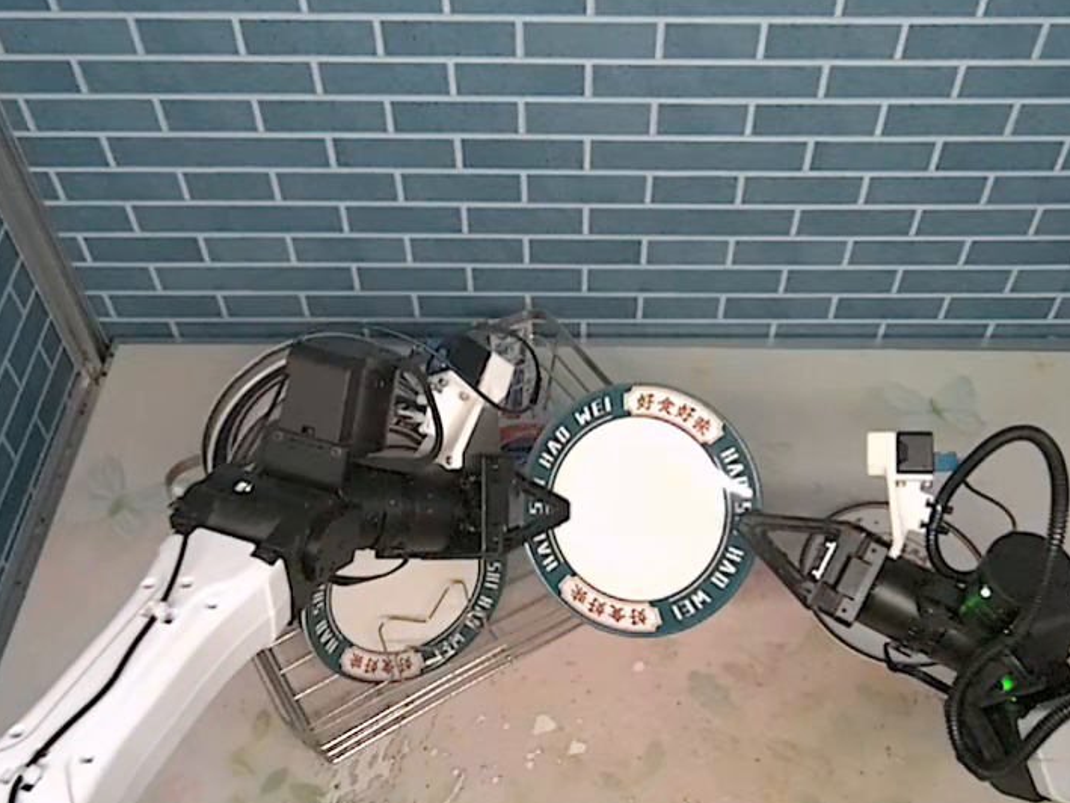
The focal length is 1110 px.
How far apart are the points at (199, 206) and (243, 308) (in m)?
0.141
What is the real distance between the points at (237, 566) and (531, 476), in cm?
25.9
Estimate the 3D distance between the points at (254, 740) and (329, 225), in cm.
51.0
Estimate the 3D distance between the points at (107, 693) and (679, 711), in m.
0.573
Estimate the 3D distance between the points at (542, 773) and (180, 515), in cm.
45.9
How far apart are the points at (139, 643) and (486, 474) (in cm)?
24.8
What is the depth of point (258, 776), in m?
0.922
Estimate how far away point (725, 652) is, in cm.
99.7
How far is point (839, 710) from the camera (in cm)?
95.9
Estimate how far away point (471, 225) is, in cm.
114.5
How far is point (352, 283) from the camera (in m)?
1.214
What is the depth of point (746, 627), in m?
1.014
